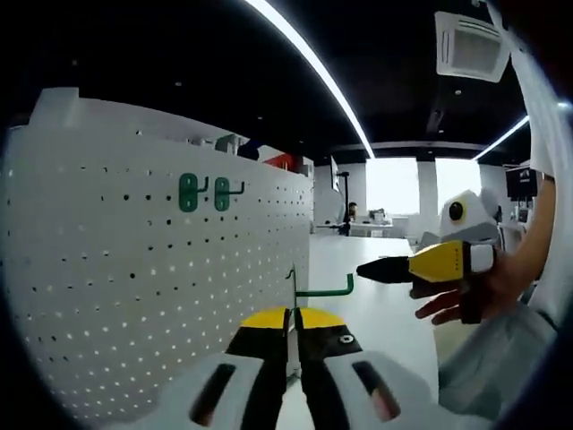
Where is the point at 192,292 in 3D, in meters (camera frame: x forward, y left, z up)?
(0.198, 0.119, -0.090)

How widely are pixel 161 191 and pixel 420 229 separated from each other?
19.326ft

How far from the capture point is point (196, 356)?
0.188m

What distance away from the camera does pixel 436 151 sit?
4.003m

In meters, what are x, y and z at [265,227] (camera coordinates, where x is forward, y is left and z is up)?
(0.322, 0.041, -0.016)

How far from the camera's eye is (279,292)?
36.5cm

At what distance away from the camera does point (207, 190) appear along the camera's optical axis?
217 millimetres

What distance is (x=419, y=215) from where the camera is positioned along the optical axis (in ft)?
14.972

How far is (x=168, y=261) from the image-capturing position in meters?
0.174

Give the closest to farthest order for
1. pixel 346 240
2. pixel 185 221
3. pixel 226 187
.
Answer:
pixel 185 221 → pixel 226 187 → pixel 346 240

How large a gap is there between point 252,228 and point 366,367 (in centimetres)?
26.5

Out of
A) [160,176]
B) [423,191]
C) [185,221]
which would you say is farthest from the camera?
[423,191]

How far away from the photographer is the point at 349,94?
8.348ft

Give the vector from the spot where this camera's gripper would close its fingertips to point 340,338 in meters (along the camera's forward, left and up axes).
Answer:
(-0.058, -0.024, 0.000)

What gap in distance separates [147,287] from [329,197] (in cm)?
520.8

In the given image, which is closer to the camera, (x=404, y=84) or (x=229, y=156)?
(x=229, y=156)

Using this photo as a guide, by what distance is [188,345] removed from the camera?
0.181 metres

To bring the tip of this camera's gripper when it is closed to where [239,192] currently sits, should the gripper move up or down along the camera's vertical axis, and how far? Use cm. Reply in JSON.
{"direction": "up", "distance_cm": 8.6}

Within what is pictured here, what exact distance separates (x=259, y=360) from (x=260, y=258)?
0.859 ft

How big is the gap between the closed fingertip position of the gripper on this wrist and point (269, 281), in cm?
22.1

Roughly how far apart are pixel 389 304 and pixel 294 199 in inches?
17.43

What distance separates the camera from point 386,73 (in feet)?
6.061

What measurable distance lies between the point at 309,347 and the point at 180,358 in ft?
0.740

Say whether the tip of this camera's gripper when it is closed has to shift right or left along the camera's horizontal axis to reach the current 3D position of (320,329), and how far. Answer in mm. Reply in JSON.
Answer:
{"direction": "right", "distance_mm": 17}

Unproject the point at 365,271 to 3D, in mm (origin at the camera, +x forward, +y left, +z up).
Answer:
(160, -70, -49)

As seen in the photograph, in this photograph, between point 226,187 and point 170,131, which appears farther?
point 170,131

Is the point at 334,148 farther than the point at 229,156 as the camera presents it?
Yes
